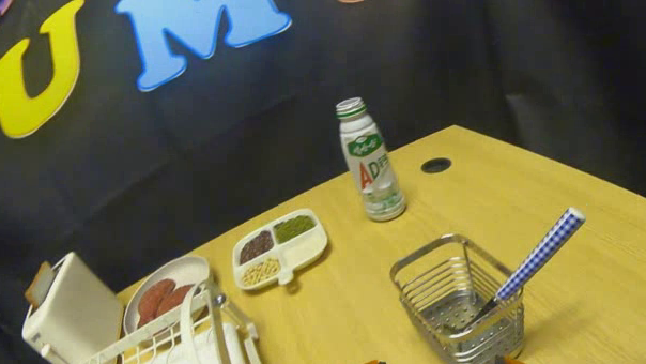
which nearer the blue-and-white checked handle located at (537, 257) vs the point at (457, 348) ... the blue-and-white checked handle located at (537, 257)
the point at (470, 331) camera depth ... 188 millimeters
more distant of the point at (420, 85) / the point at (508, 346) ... the point at (420, 85)
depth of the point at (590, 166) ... 689 millimeters
